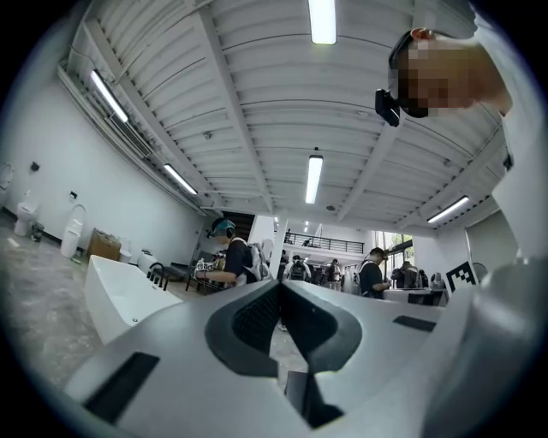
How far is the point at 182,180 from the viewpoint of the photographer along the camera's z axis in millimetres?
2574

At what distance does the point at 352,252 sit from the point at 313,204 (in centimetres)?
443.3

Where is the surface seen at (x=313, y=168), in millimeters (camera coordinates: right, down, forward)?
(526, -684, 1716)

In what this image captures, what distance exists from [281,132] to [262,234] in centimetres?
333.8

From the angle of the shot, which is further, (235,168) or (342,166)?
(235,168)

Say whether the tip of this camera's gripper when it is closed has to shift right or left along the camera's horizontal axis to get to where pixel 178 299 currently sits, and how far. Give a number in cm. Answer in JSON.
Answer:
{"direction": "left", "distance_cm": 104.9}

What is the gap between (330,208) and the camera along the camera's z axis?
8.187 ft

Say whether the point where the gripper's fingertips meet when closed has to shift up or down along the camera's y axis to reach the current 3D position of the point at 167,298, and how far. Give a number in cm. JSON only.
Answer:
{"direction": "down", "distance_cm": 78.4}

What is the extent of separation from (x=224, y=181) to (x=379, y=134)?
3169mm

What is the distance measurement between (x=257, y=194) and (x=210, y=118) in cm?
178.7

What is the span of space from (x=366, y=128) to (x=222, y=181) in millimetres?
3081

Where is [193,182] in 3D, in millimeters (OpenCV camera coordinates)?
(-2343, -961, 3219)

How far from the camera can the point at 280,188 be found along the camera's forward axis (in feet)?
9.453

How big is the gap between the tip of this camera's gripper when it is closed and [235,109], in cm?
182.9

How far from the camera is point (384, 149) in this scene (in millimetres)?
1235

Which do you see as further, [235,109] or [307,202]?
[307,202]

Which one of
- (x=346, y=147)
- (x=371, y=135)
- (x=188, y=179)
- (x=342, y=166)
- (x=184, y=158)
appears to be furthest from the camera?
(x=188, y=179)

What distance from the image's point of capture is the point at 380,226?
3.101m

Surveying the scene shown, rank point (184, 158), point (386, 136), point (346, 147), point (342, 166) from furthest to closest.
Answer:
1. point (184, 158)
2. point (342, 166)
3. point (346, 147)
4. point (386, 136)

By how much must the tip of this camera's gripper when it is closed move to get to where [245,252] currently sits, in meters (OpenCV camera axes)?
(-0.297, 0.285, 1.055)

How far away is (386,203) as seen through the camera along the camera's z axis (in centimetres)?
241.9

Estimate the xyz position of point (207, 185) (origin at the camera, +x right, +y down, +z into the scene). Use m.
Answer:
(-1.828, -0.840, 3.160)

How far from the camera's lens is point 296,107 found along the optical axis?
49.54 inches

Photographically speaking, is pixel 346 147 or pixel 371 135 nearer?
pixel 371 135

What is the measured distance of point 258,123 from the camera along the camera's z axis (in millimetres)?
1547

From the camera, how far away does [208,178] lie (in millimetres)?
2988

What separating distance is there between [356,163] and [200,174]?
3.331 metres
